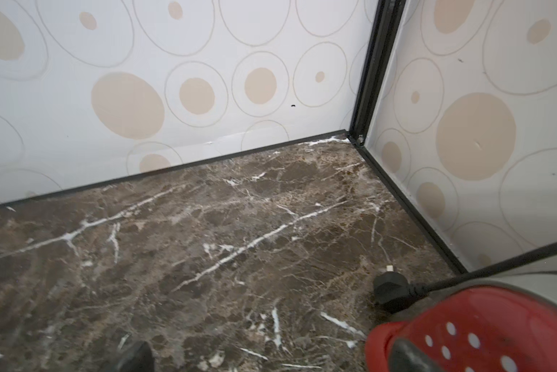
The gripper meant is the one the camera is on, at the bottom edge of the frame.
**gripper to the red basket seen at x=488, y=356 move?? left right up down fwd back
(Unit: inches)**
right 4.0; down 0.7; forward 0.5

